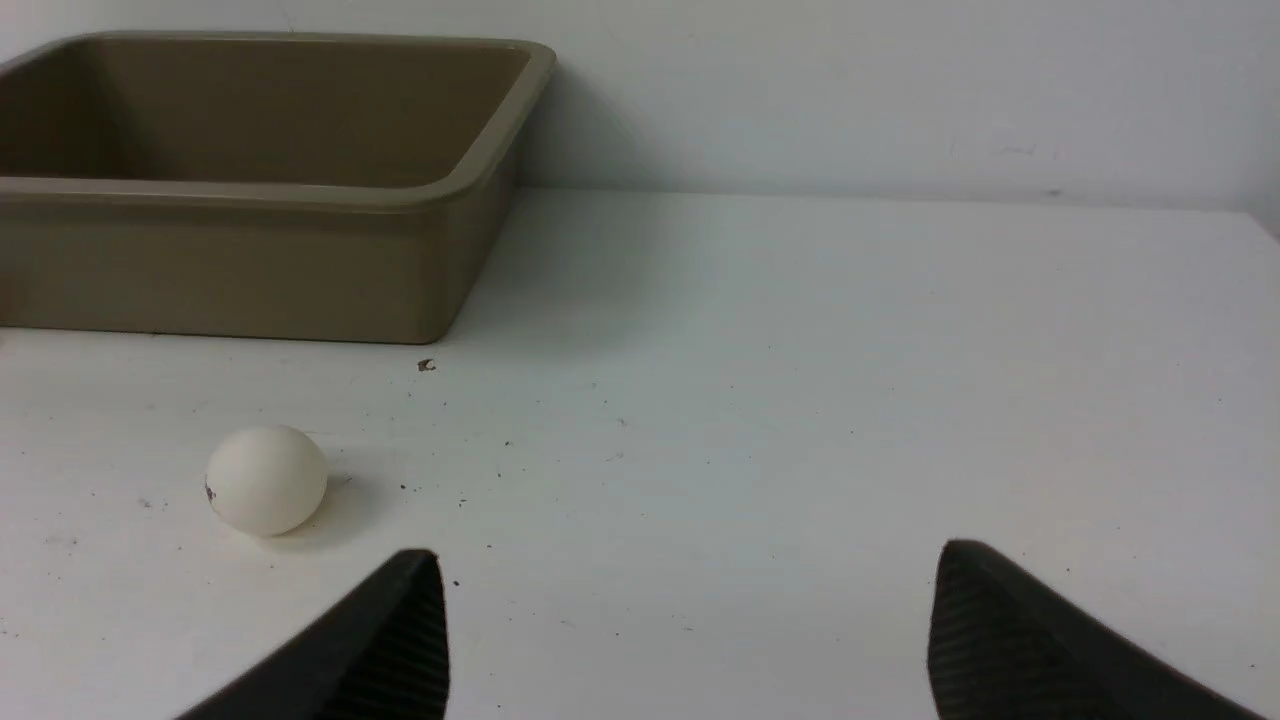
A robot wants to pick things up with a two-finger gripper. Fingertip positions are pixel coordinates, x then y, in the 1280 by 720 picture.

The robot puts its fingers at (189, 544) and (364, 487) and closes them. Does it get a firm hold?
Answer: Yes

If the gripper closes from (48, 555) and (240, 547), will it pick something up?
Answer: No

